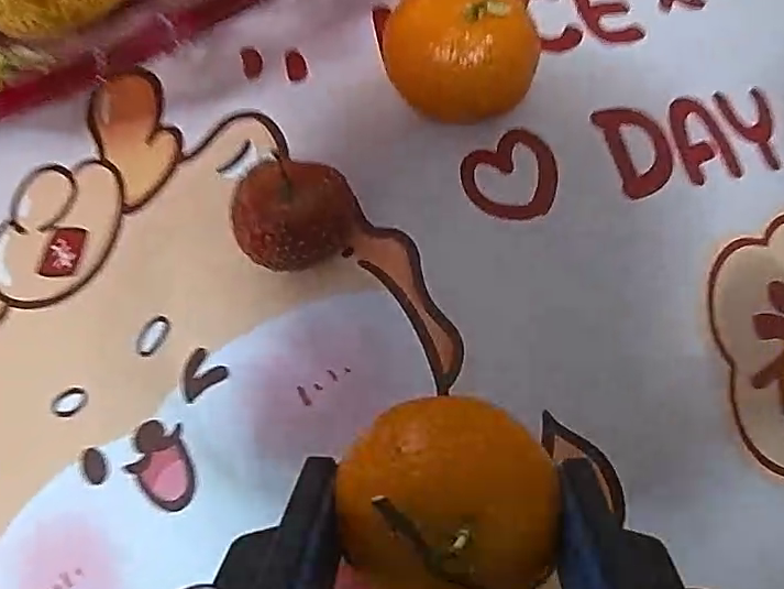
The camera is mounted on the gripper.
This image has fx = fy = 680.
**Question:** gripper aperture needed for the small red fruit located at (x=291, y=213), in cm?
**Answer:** That'd be about 3.3 cm.

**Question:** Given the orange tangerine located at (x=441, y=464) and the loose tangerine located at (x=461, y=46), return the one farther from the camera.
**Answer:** The loose tangerine is further.

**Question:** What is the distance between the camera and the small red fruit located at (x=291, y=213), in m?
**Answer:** Around 0.165 m.

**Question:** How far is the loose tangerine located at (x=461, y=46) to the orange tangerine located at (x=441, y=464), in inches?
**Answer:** About 4.6 in.

